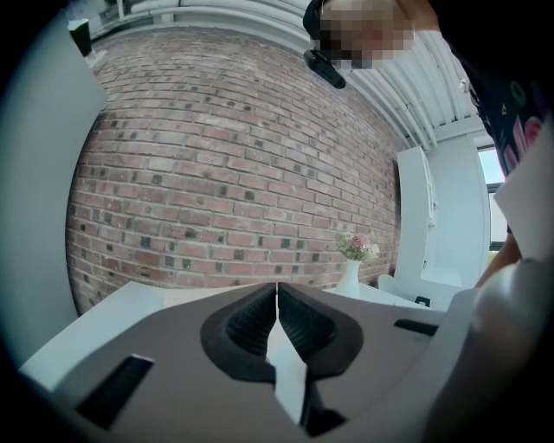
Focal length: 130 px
depth of the point at x=368, y=190 Answer: about 838mm
Camera-to-point at x=308, y=144 range? Answer: about 642mm
In this image, which is closer: the point at x=228, y=162 or the point at x=343, y=172? Answer: the point at x=228, y=162
From where this photo was taken, how far away is the point at x=170, y=273? Answer: about 404mm
Going by depth from the camera, is the point at x=376, y=260 the nearer one relative to the point at x=243, y=99? Answer: nope
Estimate the real-world distance between the point at x=376, y=260 and the point at x=170, y=273. Answer: about 1321mm
